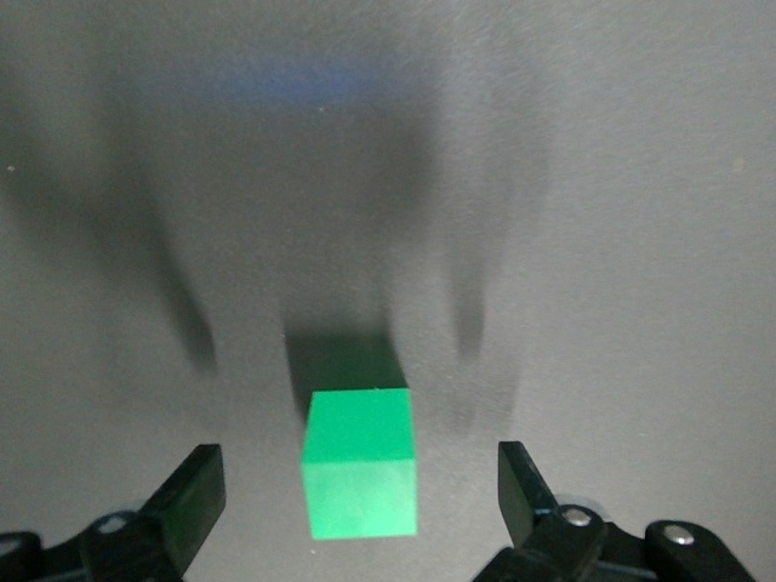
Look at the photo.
How far from the tips of my gripper is the green cube at x=359, y=467? Don't use digits.
Three centimetres

